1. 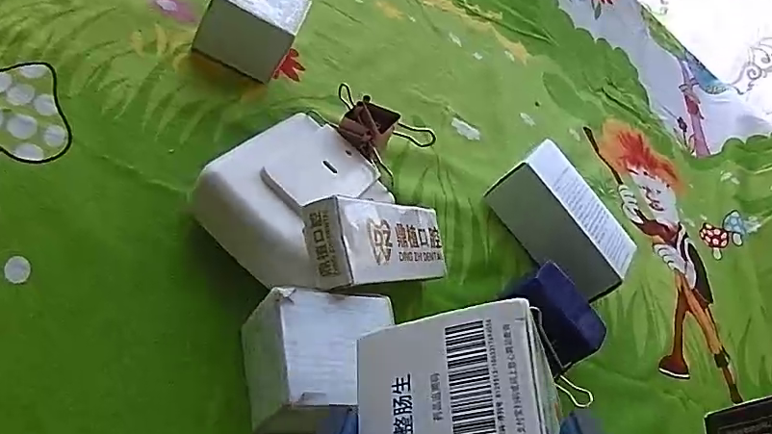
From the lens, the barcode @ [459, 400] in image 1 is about 5 inches away.
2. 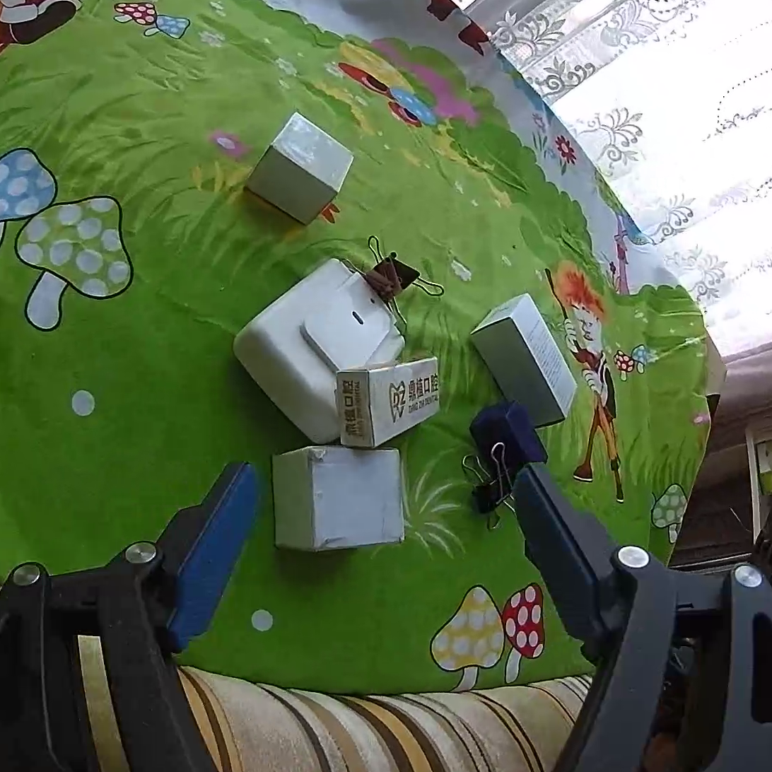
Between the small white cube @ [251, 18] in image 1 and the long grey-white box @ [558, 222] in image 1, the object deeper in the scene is the long grey-white box.
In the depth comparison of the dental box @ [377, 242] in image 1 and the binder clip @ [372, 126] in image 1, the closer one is the dental box.
